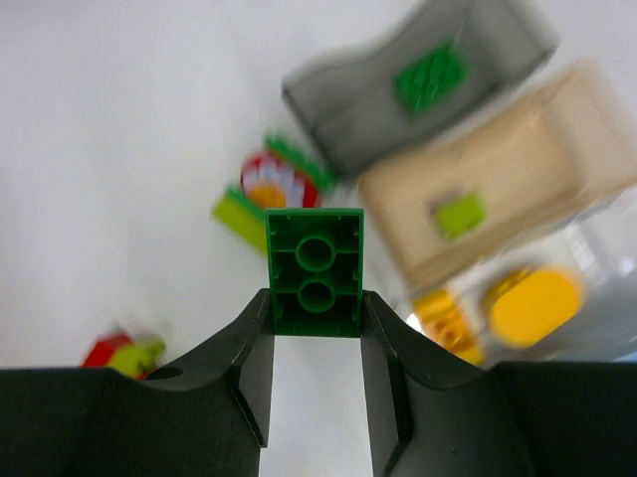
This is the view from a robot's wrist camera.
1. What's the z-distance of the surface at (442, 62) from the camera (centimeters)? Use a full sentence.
The camera sees the surface at (442, 62) at a depth of 29.5cm.
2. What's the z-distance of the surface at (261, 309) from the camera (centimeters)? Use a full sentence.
The camera's distance to the surface at (261, 309) comes out to 11.9cm.
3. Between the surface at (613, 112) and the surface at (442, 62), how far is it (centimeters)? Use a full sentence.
From the surface at (442, 62) to the surface at (613, 112) it is 14.0cm.
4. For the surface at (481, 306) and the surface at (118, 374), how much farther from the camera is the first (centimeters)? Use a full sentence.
The additional distance from the camera to the surface at (481, 306), beyond the surface at (118, 374), is 25.9cm.
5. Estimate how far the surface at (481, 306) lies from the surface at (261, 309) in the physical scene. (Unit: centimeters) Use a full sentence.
The straight-line distance between the surface at (261, 309) and the surface at (481, 306) is 23.0cm.
